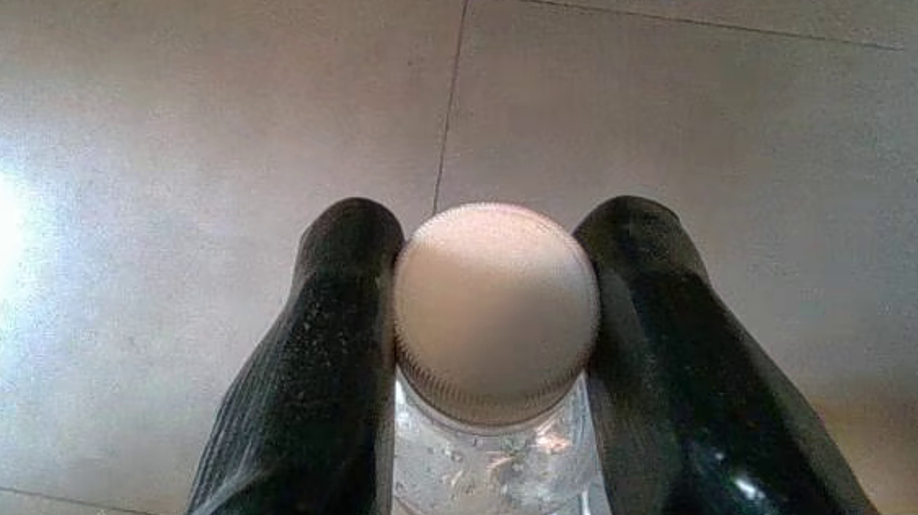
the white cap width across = 1.0 in.
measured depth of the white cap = 3.3 in.
